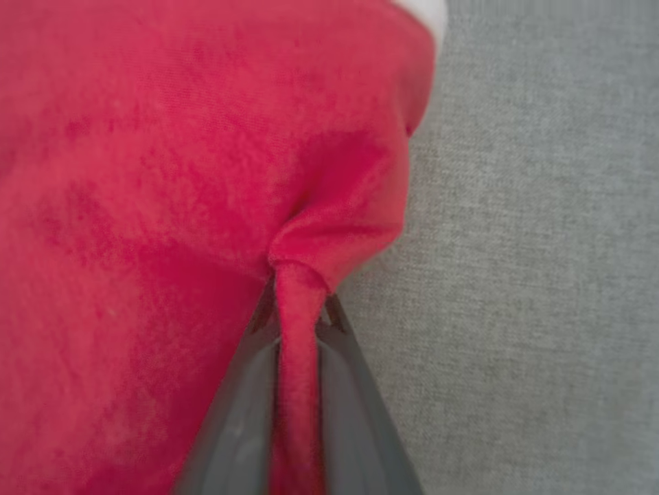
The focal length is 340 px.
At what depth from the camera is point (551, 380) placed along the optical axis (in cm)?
9.7

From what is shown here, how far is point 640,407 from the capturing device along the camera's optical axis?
0.095 meters

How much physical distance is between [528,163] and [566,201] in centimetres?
1.6

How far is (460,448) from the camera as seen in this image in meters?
0.098

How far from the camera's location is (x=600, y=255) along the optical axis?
0.099 metres

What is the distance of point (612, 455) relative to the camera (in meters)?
0.095

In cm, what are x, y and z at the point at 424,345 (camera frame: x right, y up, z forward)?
(2.8, -2.9, 10.0)

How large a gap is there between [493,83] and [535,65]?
0.014 metres

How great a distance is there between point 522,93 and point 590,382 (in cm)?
8.8

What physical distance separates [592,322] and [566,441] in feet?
0.119

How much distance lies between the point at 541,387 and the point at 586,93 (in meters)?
0.088

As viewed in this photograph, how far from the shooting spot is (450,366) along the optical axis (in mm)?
99

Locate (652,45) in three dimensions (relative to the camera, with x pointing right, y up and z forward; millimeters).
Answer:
(99, 62, 105)

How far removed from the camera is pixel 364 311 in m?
0.102

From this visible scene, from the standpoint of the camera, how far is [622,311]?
9.8 cm

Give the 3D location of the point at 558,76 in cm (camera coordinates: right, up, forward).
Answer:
(6.9, 5.1, 10.6)

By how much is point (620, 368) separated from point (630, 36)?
10.0 centimetres

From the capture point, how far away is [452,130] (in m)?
0.106
